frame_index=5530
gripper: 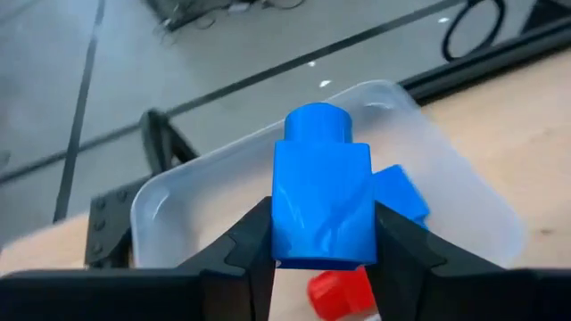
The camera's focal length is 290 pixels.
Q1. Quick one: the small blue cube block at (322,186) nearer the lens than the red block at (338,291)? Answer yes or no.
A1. yes

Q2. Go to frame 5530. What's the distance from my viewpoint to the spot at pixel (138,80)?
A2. approximately 6.2 feet

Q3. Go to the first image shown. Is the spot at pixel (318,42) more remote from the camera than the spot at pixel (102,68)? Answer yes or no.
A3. no

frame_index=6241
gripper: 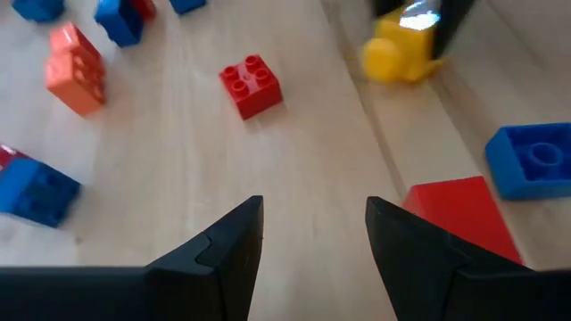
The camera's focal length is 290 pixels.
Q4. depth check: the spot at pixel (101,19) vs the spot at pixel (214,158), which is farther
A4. the spot at pixel (101,19)

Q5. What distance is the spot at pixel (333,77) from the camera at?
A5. approximately 0.7 feet

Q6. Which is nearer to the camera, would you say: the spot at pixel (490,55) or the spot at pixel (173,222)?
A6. the spot at pixel (173,222)

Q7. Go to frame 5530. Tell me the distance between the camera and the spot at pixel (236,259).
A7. approximately 0.2 feet

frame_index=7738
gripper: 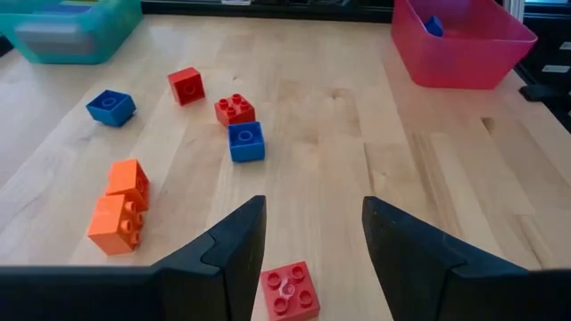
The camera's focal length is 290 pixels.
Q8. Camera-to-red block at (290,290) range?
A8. approximately 0.6 feet

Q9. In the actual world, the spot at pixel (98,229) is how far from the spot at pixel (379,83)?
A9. approximately 1.1 feet

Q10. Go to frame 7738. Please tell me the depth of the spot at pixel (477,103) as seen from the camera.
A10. approximately 1.1 feet

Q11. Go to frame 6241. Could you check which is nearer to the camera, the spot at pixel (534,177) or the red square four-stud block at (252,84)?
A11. the spot at pixel (534,177)

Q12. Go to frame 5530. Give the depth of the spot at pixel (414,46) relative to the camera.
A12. approximately 4.8 feet

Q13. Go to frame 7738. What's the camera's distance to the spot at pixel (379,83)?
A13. approximately 1.2 feet

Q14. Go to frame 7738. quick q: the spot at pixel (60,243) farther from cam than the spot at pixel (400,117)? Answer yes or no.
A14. no

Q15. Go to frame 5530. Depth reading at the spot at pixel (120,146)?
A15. approximately 5.3 feet

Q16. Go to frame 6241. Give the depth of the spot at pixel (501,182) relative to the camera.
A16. approximately 0.5 feet

